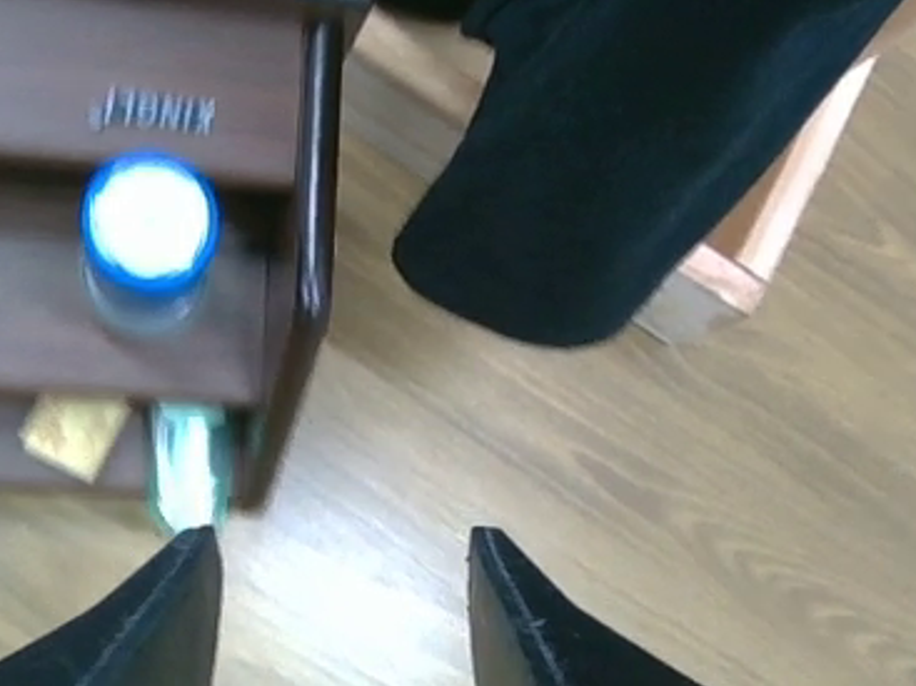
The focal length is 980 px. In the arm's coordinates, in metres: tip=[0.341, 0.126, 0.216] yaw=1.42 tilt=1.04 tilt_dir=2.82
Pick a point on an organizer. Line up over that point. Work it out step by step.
Organizer: at (1, 53)
Spot straight below the gripper: (204, 561)
Gap right in the image ≈ -0.059 m
Gap up in the image ≈ 0.110 m
Image right, in the arm's axes = (cos(yaw), sin(yaw)) = (cos(1.42), sin(1.42)) = (0.150, 0.989)
Image up, in the arm's axes = (-sin(yaw), cos(yaw)) = (-0.989, 0.150)
Move = gap right × image right + gap up × image up = -0.059 × (0.150, 0.989) + 0.110 × (-0.989, 0.150) = (-0.118, -0.042) m
New position = tip + move = (0.341, 0.126) + (-0.118, -0.042) = (0.223, 0.084) m
Distance to move = √((-0.118)² + (-0.042)²) = 0.125 m
Lined up already (within 0.02 m)? 0.125 ≥ 0.02, so no
